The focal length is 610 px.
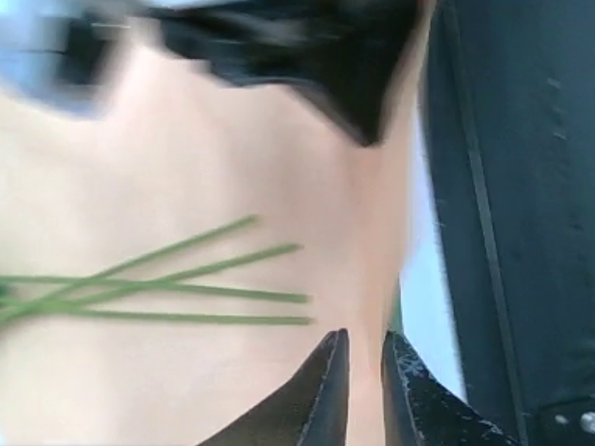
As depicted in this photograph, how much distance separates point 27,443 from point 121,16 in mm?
383

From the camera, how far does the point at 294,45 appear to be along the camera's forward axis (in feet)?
0.747

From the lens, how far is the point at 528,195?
418 mm

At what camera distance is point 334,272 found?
438 mm

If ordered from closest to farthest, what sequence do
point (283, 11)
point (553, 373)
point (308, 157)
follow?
point (283, 11) → point (553, 373) → point (308, 157)

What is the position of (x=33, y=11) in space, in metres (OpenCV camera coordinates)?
(-0.069, -0.056, 0.176)

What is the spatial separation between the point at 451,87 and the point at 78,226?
292 millimetres

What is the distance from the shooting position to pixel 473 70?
43.6 cm

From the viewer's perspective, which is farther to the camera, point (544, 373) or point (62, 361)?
point (62, 361)

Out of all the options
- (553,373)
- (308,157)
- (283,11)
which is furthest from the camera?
(308,157)

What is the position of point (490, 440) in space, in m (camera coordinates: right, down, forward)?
(0.026, 0.029, 0.077)

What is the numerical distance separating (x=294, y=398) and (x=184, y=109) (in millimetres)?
398

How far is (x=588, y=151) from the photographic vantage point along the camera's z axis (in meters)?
0.414

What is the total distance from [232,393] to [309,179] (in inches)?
6.49

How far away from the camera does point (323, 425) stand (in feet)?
0.297

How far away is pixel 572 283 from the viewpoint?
0.406m

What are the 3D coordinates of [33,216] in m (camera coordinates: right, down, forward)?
(-0.196, -0.003, 0.482)

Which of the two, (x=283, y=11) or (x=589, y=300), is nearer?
(x=283, y=11)

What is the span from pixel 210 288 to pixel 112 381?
10.1cm

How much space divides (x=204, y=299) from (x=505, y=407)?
0.753 feet

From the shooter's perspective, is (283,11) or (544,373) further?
(544,373)

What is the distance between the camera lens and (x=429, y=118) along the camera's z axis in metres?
0.439

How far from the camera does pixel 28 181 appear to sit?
486mm
